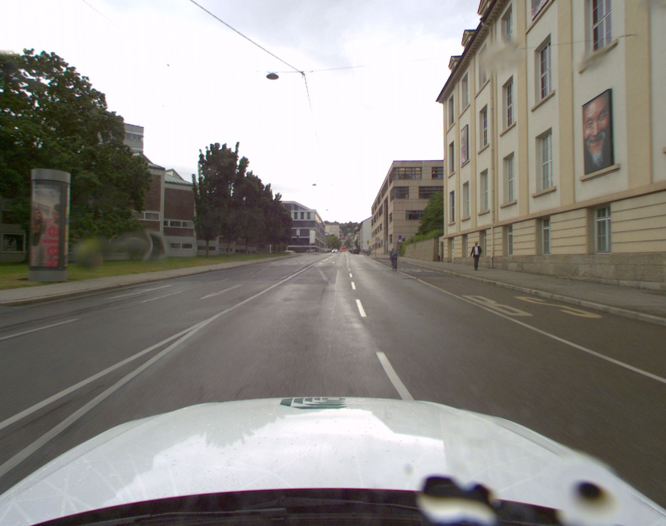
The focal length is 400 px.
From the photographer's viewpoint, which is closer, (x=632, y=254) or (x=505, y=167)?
(x=632, y=254)

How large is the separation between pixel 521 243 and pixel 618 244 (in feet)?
27.1

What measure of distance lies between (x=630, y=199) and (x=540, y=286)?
4339 mm

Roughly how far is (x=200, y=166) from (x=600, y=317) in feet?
146

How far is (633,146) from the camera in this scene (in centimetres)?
1475

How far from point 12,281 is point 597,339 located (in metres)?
19.0

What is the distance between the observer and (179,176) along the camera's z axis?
59.6 meters

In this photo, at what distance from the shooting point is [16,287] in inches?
549

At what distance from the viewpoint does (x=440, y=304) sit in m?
11.1

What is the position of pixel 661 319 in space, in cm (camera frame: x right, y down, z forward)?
(677, 115, 881)

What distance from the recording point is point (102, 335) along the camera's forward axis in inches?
276

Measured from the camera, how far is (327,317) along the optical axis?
28.7 ft

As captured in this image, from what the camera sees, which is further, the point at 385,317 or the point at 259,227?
the point at 259,227

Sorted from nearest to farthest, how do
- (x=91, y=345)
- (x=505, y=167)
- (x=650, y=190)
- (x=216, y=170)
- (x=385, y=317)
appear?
(x=91, y=345), (x=385, y=317), (x=650, y=190), (x=505, y=167), (x=216, y=170)

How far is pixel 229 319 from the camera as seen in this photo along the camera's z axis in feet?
28.1

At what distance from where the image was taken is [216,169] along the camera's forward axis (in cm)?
4647

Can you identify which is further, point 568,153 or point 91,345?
point 568,153

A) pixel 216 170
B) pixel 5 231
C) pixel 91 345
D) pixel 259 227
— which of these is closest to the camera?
pixel 91 345

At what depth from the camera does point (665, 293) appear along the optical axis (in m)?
12.7

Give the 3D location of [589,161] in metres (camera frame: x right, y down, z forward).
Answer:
(10.65, -4.21, 17.26)

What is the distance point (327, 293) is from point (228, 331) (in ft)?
21.2

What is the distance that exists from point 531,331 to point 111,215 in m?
32.2

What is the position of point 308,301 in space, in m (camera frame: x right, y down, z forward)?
(-0.73, 1.06, 11.43)
